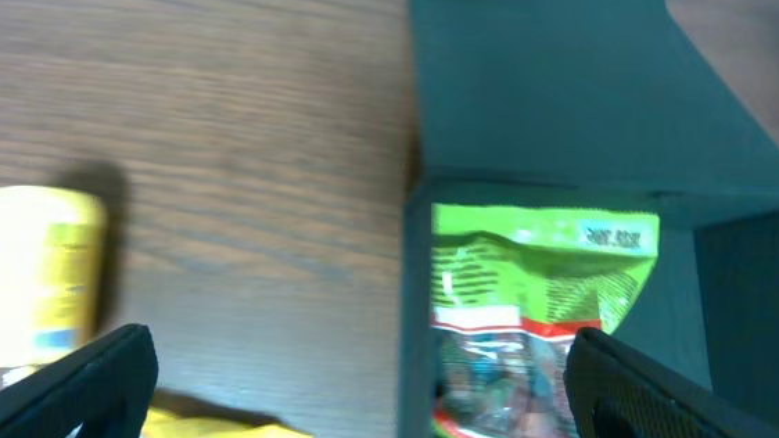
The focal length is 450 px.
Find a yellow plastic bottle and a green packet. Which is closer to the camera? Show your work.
Yellow plastic bottle: pixel (25, 311), depth ~ 22.7 cm
Green packet: pixel (542, 269), depth ~ 25.4 cm
Compare the depths: 22.7 < 25.4
Closer to the camera: yellow plastic bottle
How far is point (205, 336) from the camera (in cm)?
27.8
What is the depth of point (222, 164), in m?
0.304
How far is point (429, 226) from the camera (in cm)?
22.2
